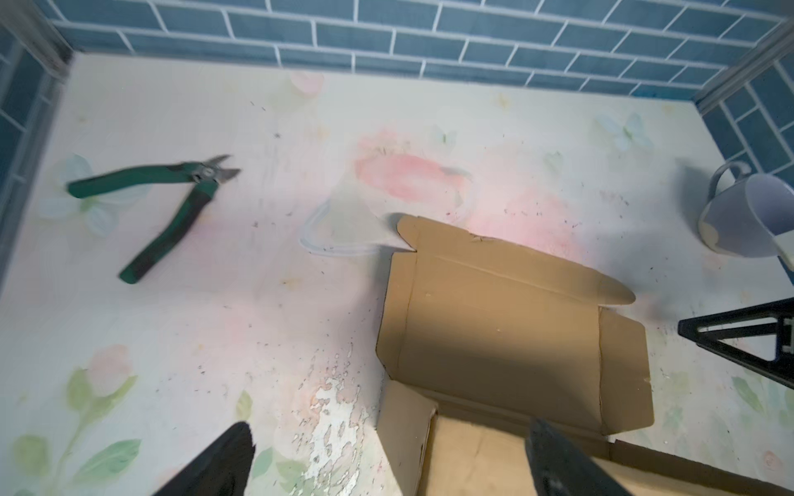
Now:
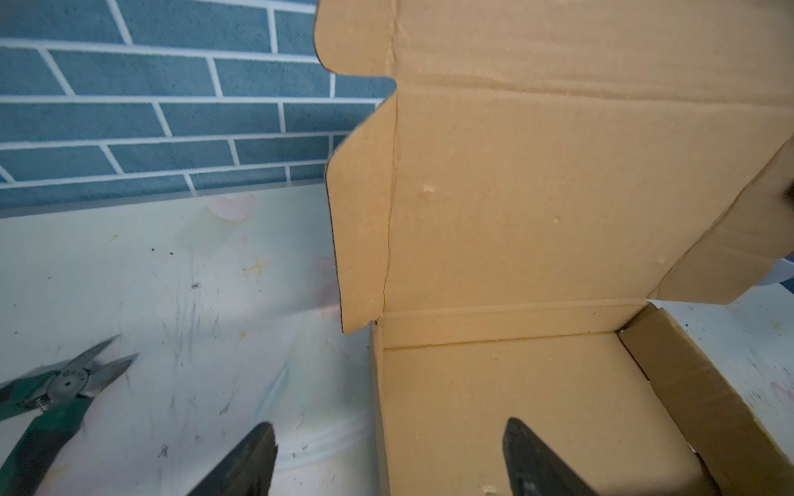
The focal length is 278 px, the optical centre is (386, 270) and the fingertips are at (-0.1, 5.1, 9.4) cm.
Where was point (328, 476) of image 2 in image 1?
[342, 266]
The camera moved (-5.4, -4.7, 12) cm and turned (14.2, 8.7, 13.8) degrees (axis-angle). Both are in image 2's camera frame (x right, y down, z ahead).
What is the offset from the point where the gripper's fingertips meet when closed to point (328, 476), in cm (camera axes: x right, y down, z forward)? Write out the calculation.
In image 1: (342, 266)
Lens distortion: small, but non-square pixels can throw off triangulation
Depth by eye ~ 21.4 cm
Right of the camera ~ -4.4 cm
Down from the camera ~ 14.8 cm
From the fingertips = (right, down, depth) - fingertips = (-4.4, 14.8, 21.4) - (-0.1, 5.1, 9.4) = (-4.3, 9.7, 12.0) cm
Between the fingers? no
